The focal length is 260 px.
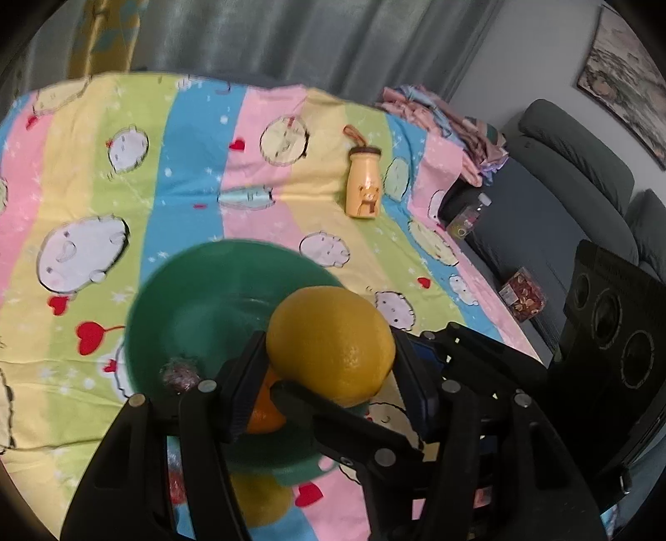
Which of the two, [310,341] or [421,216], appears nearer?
[310,341]

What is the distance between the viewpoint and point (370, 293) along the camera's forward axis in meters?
0.365

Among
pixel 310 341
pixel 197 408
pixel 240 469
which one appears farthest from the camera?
pixel 240 469

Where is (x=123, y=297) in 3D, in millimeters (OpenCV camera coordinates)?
(-243, 29, 218)

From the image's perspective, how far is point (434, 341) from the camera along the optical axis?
0.412 ft

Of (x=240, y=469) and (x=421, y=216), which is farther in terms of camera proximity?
(x=421, y=216)

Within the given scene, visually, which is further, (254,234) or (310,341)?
(254,234)

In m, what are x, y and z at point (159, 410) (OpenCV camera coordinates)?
(-0.059, 0.047, 0.062)

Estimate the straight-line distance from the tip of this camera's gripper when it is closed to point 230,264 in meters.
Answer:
0.165

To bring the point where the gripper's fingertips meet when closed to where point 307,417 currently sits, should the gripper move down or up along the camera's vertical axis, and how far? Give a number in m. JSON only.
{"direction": "down", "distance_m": 0.017}

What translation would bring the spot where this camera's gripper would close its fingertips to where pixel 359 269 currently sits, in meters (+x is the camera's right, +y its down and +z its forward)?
(0.039, -0.038, 0.263)

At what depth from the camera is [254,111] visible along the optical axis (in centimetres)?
36.5

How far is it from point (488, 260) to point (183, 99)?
84.7cm

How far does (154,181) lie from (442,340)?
0.453m

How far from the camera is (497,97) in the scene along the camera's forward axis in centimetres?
83.7

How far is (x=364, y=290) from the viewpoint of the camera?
365mm

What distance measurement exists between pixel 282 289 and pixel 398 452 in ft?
0.768

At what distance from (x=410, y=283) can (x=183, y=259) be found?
34.7cm

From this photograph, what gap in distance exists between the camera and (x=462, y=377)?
0.112 metres

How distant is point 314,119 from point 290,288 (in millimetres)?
335

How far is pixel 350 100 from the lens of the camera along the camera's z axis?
880mm

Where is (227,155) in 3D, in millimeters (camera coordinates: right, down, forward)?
(-178, -194, 366)

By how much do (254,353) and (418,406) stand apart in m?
0.066

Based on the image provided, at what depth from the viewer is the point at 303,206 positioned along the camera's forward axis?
1.543ft

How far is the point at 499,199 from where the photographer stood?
641 mm

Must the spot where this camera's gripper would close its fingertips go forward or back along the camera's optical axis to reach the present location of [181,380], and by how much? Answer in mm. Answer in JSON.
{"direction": "forward", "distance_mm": 43}

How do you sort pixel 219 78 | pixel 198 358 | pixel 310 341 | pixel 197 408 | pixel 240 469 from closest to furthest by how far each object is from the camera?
pixel 197 408 < pixel 310 341 < pixel 240 469 < pixel 198 358 < pixel 219 78
